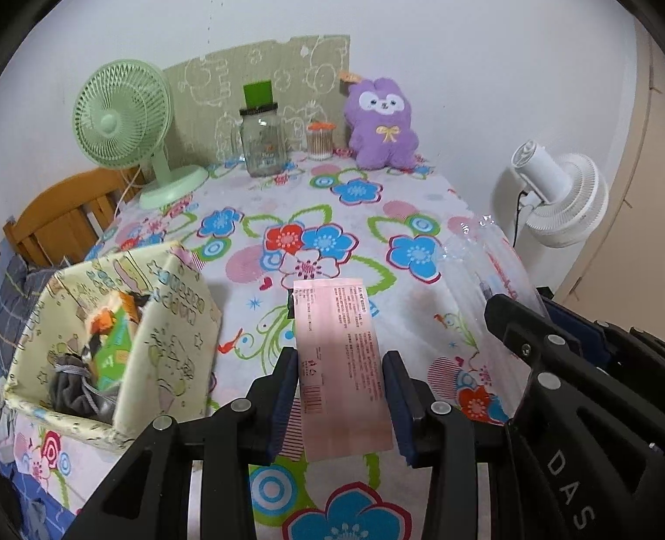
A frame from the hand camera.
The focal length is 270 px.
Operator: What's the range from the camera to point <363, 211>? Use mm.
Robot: Approximately 371 millimeters.
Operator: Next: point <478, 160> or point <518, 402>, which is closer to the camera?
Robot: Point <518, 402>.
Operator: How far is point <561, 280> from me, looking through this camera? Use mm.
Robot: Approximately 999 millimeters.
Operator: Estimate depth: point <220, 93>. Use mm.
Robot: Approximately 467 millimeters.
